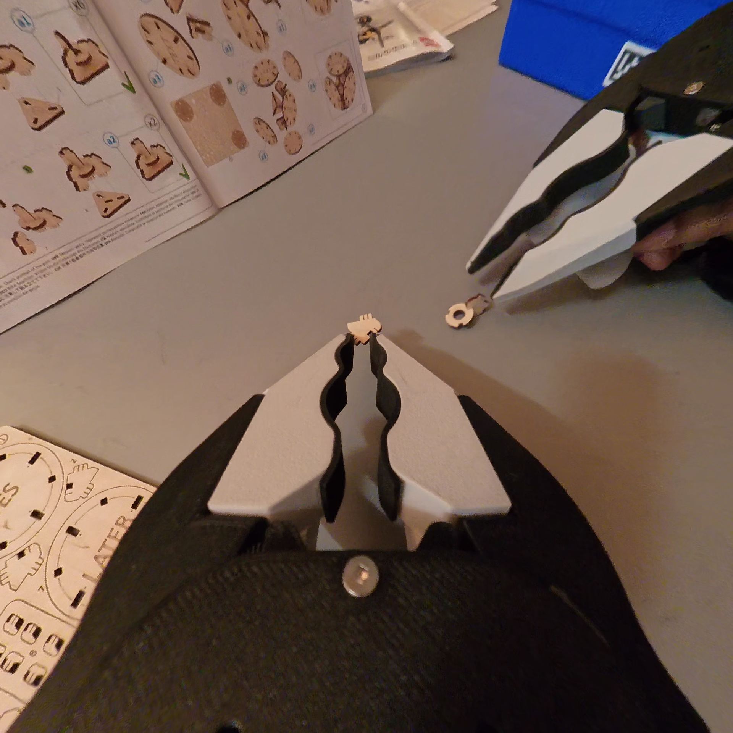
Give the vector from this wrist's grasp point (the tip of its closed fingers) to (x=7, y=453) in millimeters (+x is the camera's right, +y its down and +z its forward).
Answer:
(-184, 59, 5)

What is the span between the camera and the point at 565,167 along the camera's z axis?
16.3cm

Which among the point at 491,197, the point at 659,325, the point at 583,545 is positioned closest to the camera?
the point at 583,545

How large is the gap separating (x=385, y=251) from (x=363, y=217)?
38 millimetres

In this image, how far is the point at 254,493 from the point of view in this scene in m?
0.067

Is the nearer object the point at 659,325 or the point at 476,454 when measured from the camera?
the point at 476,454

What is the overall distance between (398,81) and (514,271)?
299 mm

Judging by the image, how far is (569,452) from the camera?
166 millimetres

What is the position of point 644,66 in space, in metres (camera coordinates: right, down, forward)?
(0.142, -0.153, 0.157)

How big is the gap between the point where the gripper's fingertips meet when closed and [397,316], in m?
0.056

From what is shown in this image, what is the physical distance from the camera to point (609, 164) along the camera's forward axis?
0.519 feet

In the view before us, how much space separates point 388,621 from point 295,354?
0.518 ft

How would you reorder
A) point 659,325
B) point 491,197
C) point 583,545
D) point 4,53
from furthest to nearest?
1. point 491,197
2. point 659,325
3. point 4,53
4. point 583,545

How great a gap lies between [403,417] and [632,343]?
193 millimetres

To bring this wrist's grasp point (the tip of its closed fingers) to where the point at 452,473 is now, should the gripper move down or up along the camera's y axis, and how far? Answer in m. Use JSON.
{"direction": "down", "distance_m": 0.039}

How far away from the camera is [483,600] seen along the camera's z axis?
4.7 centimetres

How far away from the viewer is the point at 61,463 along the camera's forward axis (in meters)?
0.157

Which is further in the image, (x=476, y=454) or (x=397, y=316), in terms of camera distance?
(x=397, y=316)

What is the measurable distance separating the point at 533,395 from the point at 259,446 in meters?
0.161

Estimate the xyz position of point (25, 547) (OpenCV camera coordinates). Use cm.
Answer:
(-15.6, 8.3, 14.1)

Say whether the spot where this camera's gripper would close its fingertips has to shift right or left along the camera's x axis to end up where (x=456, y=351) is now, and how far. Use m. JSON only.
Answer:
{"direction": "right", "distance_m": 0.056}

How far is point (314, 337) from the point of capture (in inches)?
7.65

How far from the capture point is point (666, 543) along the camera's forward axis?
0.148 metres

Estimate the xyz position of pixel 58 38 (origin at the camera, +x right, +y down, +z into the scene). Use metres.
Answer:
(-0.157, -0.167, 0.157)

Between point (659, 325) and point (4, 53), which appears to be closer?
point (4, 53)

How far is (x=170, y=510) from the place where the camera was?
6.4 cm

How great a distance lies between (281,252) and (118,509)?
179 millimetres
